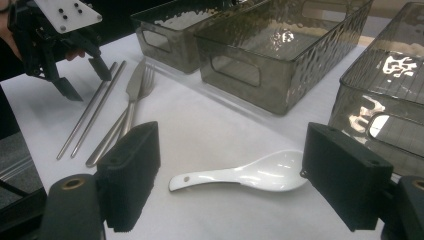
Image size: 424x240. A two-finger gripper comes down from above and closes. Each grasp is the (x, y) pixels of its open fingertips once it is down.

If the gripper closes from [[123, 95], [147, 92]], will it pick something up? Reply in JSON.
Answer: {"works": true}

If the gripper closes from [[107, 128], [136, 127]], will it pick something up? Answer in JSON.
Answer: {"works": false, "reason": "slips"}

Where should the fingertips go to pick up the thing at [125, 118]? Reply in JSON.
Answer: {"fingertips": [[122, 95], [147, 93]]}

